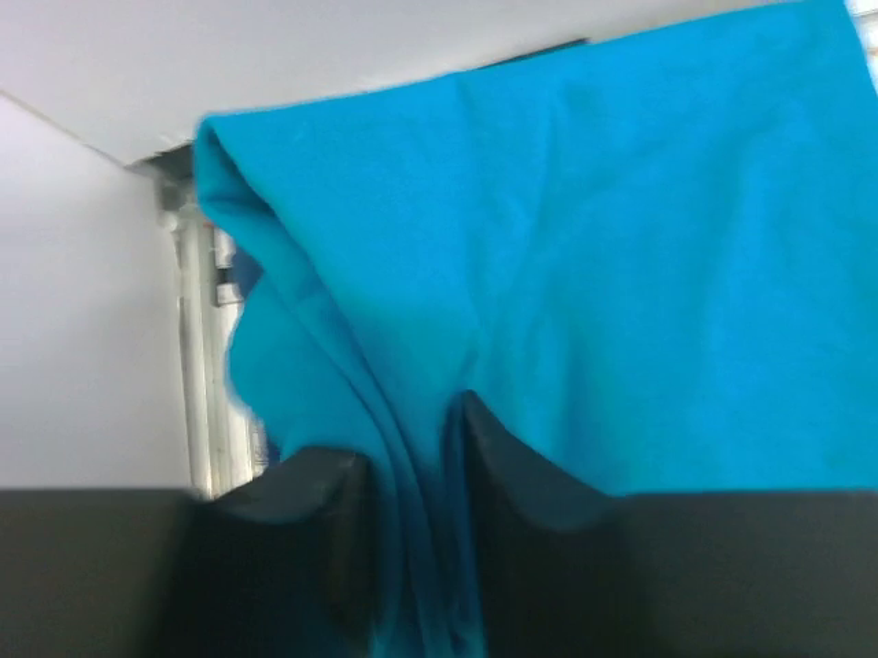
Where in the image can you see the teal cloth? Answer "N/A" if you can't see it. 413,454
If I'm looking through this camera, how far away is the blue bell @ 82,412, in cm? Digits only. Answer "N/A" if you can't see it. N/A
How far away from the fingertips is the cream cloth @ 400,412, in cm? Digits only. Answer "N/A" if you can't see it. N/A
